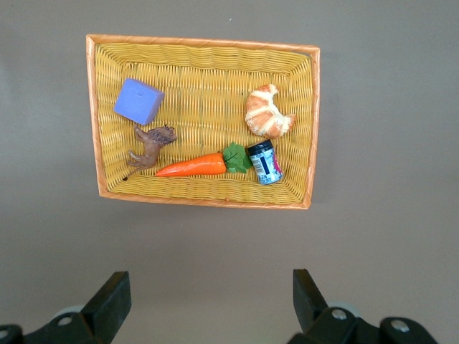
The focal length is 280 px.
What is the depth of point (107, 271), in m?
0.61
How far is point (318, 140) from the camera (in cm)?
55.2
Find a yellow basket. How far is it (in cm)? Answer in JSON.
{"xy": [206, 77], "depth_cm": 52.9}
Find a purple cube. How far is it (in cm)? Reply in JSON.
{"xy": [139, 100], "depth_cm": 47.8}
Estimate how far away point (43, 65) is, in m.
0.53
